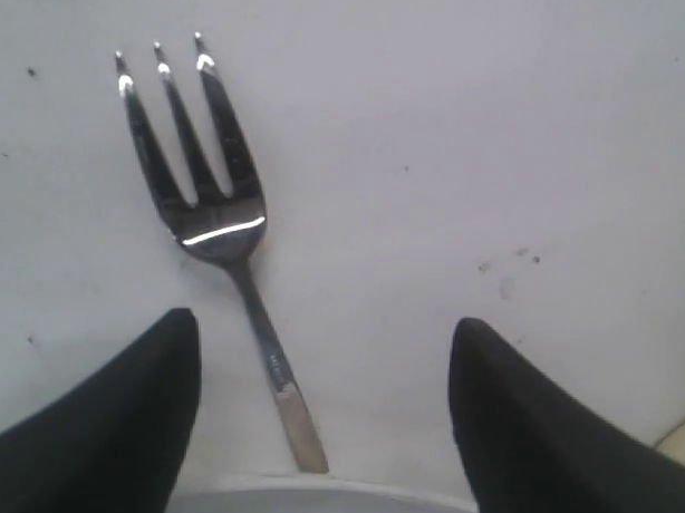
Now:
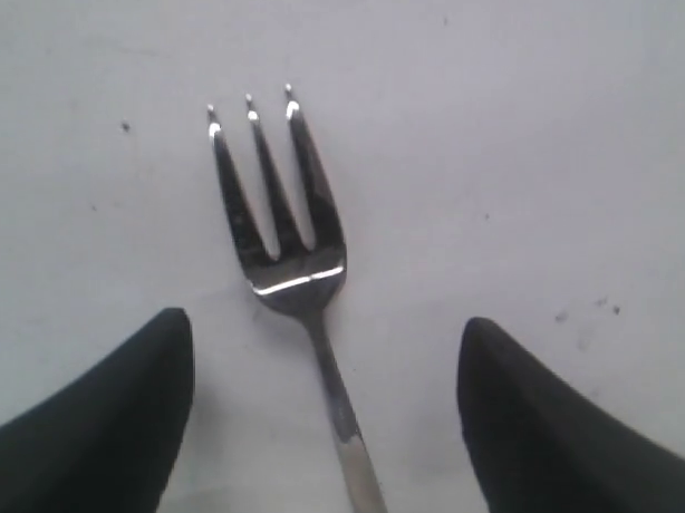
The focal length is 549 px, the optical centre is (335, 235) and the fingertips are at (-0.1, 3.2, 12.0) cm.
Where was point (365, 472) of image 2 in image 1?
[303, 419]
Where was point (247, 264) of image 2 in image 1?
[167, 216]
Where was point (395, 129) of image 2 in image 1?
[308, 81]
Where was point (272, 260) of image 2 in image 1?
[190, 207]
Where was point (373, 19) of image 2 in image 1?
out of view
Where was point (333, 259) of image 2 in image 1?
[252, 209]
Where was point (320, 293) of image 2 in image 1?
[243, 243]
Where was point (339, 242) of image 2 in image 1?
[258, 194]
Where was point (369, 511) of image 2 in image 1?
[308, 453]
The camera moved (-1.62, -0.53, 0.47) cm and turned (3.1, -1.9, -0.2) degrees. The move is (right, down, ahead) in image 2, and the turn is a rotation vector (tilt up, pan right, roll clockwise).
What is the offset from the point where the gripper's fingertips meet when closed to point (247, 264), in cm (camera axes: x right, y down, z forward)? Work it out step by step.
Same point in image 1: (167, 216)
Lens distortion: small
Without the rotation = (167, 216) rotated by (-3.1, 1.9, 0.2) degrees = (187, 245)
Parallax in x = 187 - 247 = -60 px
Pixels from centre = 187 - 335 = -148 px
Depth = (focal length * move right - pixels from centre * move ahead) / parallax = (549 * (-1.62) - (-148) * 0.47) / (-60) = (-889.38 - (-69.56)) / (-60) = -819.82 / (-60) = 13.7 cm
Right of the camera = (x - centre x) * depth / focal length = (247 - 335) * 13.7 / 549 = -2.2 cm
Down from the camera = (y - centre y) * depth / focal length = (264 - 235) * 13.7 / 549 = 0.7 cm
Offset = (right, down, depth) - fingertips = (-2.2, 0.7, 13.7) - (-0.1, 3.2, 12.0) = (-2.1, -2.5, 1.7) cm
Would the fingertips close on that exact spot? no
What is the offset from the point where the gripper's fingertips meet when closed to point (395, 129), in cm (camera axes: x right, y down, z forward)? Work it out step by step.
Same point in image 1: (308, 81)
Lens distortion: small
Without the rotation = (308, 81) rotated by (-3.1, 1.9, 0.2) degrees = (327, 113)
Parallax in x = 327 - 395 = -68 px
Pixels from centre = 327 - 335 = -8 px
Depth = (focal length * move right - pixels from centre * move ahead) / parallax = (549 * (-1.62) - (-8) * 0.47) / (-68) = (-889.38 - (-3.76)) / (-68) = -885.62 / (-68) = 13.0 cm
Right of the camera = (x - centre x) * depth / focal length = (395 - 335) * 13.0 / 549 = 1.4 cm
Down from the camera = (y - centre y) * depth / focal length = (129 - 235) * 13.0 / 549 = -2.5 cm
Offset = (right, down, depth) - fingertips = (1.4, -2.5, 13.0) - (-0.1, 3.2, 12.0) = (1.5, -5.7, 1.0) cm
Would the fingertips close on that exact spot? no
